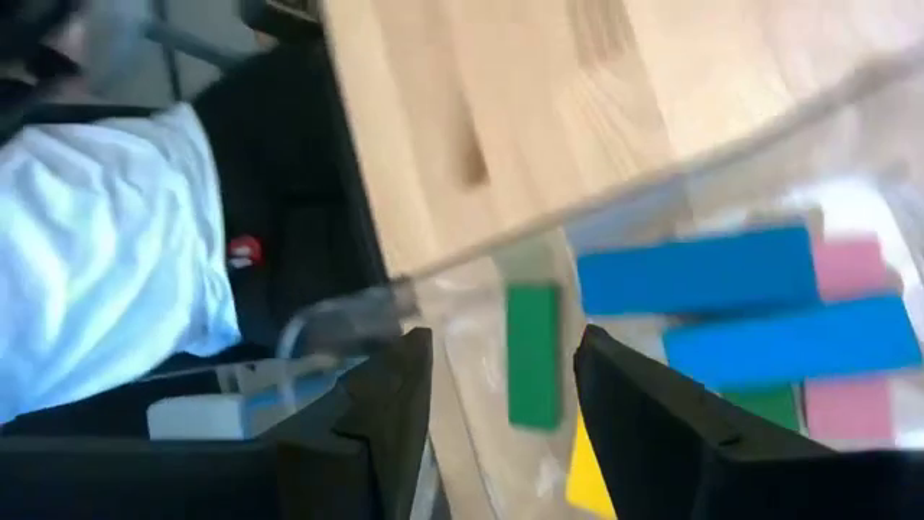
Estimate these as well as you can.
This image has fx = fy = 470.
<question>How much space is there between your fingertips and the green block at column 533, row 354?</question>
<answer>137 mm</answer>
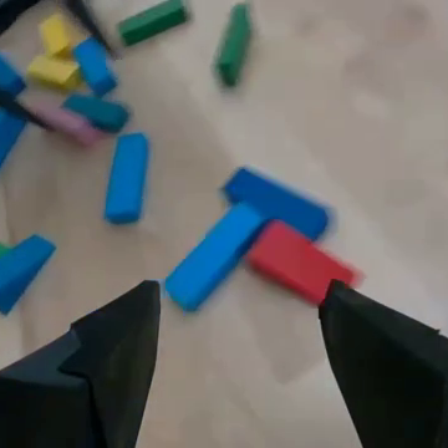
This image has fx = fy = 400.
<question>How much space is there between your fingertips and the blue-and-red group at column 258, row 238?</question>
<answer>151 mm</answer>
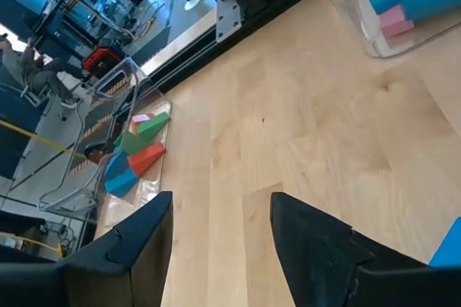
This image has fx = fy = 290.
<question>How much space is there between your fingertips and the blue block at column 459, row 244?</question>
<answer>164 mm</answer>
